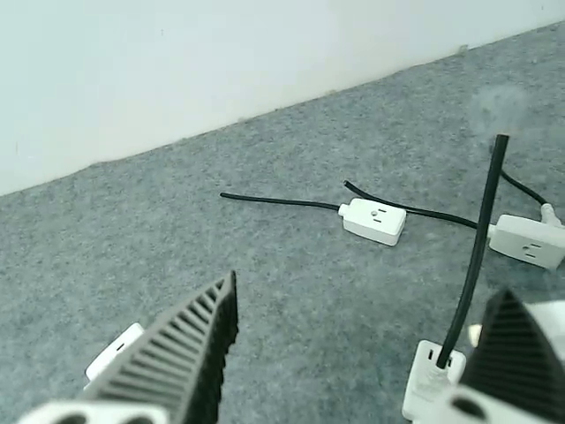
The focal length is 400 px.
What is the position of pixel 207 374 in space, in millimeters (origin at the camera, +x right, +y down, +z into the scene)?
(-16, 35, 87)

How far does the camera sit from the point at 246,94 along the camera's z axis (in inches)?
19.20

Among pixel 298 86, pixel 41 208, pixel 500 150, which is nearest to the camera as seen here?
pixel 500 150

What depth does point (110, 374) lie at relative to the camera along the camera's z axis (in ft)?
0.268

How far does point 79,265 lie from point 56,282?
0.024 metres

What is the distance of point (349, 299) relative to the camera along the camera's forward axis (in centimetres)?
31.8

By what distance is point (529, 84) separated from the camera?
0.473 meters

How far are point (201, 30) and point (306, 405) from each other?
37.0cm

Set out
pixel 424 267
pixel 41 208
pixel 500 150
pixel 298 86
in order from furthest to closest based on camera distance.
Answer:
1. pixel 298 86
2. pixel 41 208
3. pixel 424 267
4. pixel 500 150

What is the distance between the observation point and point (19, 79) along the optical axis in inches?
15.60

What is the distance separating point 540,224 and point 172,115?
0.389 meters

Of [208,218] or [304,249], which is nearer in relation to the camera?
[304,249]

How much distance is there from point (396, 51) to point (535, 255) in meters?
0.320

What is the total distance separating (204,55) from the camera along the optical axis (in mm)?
440

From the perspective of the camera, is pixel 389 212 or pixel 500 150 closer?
pixel 500 150

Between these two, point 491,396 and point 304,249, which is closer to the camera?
point 491,396

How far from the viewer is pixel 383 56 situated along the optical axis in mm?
514

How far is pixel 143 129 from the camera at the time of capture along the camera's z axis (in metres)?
0.474

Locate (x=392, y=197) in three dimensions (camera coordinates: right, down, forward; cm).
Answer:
(10.8, -1.5, 38.5)

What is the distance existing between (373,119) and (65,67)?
0.335 metres

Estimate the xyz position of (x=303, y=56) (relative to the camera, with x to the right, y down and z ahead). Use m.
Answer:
(0.027, -0.186, 0.478)

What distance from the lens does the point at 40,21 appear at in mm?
369
